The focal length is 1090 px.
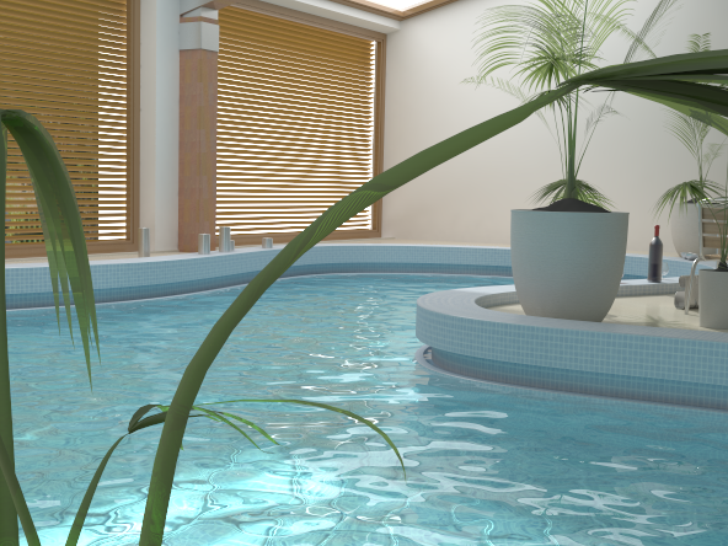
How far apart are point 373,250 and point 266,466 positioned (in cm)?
900

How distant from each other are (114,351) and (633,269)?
22.9 feet

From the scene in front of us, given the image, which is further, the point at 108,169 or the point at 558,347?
the point at 108,169

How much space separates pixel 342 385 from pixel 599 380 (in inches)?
50.8

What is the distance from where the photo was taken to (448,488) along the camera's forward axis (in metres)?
3.70

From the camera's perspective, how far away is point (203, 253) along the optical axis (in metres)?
10.4

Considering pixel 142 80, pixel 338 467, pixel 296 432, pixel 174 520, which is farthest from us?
pixel 142 80

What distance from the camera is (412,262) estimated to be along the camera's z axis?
12971 millimetres

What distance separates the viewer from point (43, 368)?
19.2ft

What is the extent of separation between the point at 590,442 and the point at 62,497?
2144 mm

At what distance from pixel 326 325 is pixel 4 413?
7646 mm

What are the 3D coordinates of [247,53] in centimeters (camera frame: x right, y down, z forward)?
(-147, -277, 1378)

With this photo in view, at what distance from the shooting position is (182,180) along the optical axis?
11.9 metres

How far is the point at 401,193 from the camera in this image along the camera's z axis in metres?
16.2

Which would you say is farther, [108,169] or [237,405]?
[108,169]

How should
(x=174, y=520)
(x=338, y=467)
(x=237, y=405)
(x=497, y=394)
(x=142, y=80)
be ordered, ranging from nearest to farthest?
(x=174, y=520)
(x=338, y=467)
(x=237, y=405)
(x=497, y=394)
(x=142, y=80)

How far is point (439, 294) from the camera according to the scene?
702 centimetres

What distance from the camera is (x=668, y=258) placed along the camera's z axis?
1150 cm

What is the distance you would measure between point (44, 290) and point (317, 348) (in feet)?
9.33

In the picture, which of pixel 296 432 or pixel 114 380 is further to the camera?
pixel 114 380

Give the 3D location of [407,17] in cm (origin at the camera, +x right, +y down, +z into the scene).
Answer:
(63, -370, 1594)

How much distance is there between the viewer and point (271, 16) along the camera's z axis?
46.2 feet

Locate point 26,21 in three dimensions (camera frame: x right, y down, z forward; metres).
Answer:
(-3.29, -2.45, 10.58)
